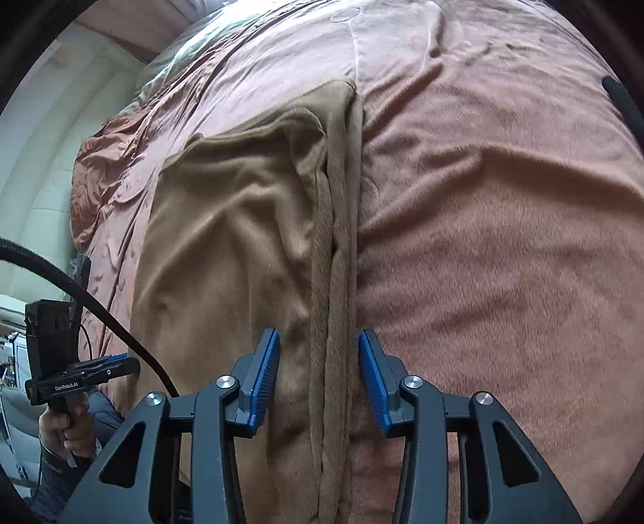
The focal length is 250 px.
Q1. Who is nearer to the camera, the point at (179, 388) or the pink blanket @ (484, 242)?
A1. The pink blanket @ (484, 242).

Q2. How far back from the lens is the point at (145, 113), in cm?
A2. About 57.5 cm.

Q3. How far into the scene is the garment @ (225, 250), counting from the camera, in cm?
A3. About 14.8 cm.

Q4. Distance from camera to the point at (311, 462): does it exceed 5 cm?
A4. Yes.

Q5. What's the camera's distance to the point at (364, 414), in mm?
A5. About 106 mm.

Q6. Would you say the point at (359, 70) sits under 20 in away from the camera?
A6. Yes.

